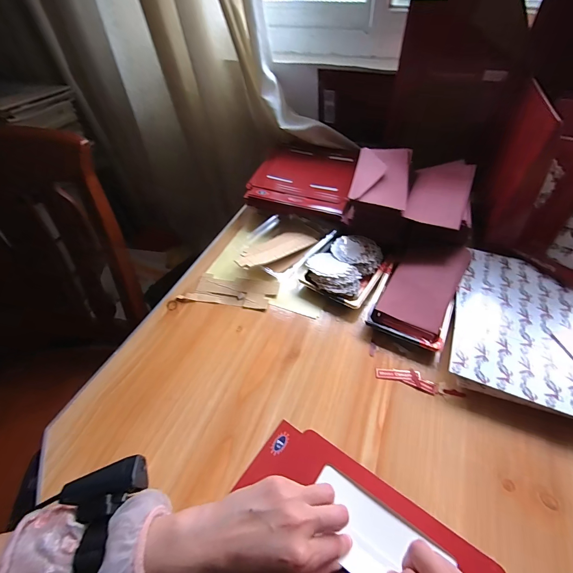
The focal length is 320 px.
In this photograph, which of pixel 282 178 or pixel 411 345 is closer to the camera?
pixel 411 345

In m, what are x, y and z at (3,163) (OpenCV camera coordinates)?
(-0.699, -0.305, 0.788)

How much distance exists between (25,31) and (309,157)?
2.647ft

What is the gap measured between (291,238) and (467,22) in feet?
1.58

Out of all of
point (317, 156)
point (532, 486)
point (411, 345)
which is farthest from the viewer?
point (317, 156)

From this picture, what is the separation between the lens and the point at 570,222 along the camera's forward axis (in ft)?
1.58

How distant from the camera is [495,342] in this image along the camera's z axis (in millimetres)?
434

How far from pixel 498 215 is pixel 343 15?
20.84 inches

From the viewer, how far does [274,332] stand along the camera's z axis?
493mm

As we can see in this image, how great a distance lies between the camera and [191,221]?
1190mm

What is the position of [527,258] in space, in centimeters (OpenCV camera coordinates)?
(40.4, -4.7, 53.4)

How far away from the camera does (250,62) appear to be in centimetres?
66.1

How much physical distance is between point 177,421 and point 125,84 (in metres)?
0.89

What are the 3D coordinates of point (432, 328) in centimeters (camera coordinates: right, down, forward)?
(21.4, 6.2, 46.7)

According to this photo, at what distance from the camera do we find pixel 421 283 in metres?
0.52

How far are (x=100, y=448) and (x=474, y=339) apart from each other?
19.76 inches

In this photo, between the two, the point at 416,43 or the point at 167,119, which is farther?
the point at 167,119

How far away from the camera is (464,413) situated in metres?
0.40

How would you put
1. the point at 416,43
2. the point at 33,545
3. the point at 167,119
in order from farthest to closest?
the point at 167,119, the point at 416,43, the point at 33,545

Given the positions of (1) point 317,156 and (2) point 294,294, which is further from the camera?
(1) point 317,156

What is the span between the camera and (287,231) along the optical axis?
25.09 inches

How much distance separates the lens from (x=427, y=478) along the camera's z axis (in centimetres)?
35.6

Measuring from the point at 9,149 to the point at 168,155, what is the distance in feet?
1.32
